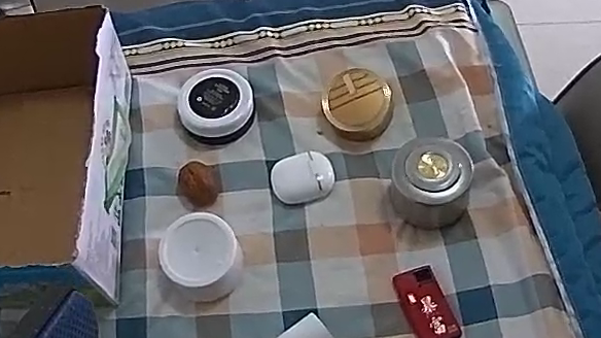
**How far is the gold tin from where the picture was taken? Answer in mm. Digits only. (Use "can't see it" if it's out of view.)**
580

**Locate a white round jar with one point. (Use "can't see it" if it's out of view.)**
(201, 255)

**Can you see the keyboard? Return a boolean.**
false

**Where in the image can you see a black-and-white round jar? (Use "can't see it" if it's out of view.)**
(217, 104)

